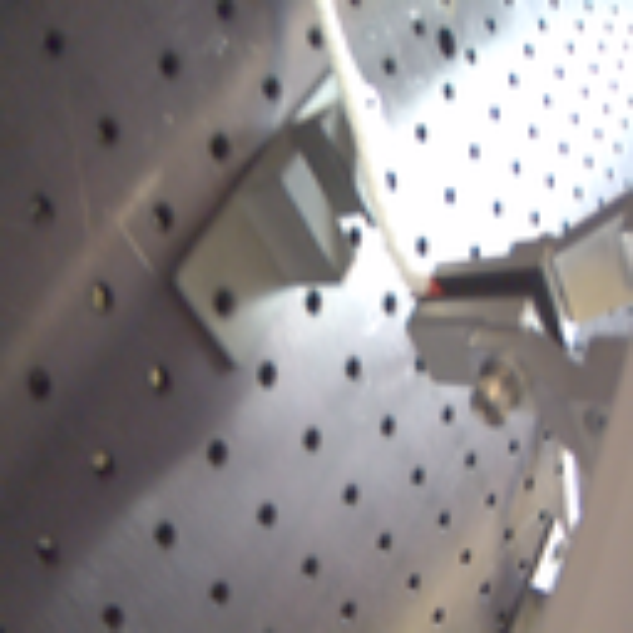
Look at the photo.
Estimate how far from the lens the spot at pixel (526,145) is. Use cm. Looks like 24.7 cm.
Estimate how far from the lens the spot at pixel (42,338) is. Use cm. Looks like 12.2 cm.
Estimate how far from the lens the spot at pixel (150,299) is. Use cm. Looks like 13.9 cm.
